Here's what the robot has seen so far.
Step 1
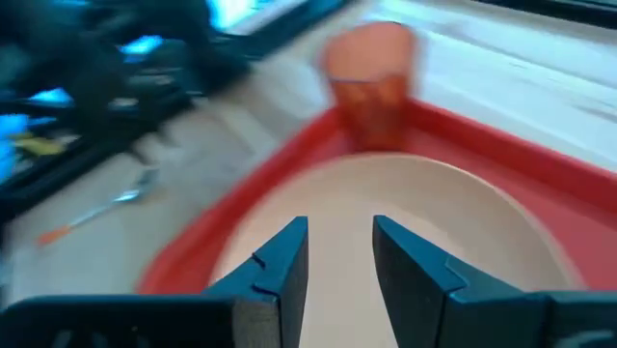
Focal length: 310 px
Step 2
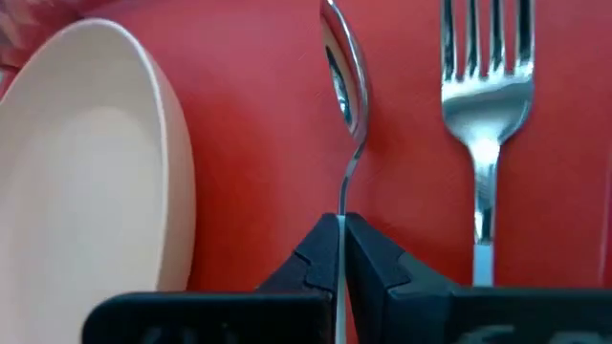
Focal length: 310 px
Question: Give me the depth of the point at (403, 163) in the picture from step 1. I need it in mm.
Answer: approximately 275 millimetres

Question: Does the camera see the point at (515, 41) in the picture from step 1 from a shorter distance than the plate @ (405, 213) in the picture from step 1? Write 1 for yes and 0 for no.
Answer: 0

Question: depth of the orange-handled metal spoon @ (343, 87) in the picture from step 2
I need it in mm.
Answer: approximately 115 millimetres

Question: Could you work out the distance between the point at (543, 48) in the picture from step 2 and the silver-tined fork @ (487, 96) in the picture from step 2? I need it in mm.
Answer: approximately 22 millimetres

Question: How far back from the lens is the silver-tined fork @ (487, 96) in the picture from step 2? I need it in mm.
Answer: approximately 102 millimetres

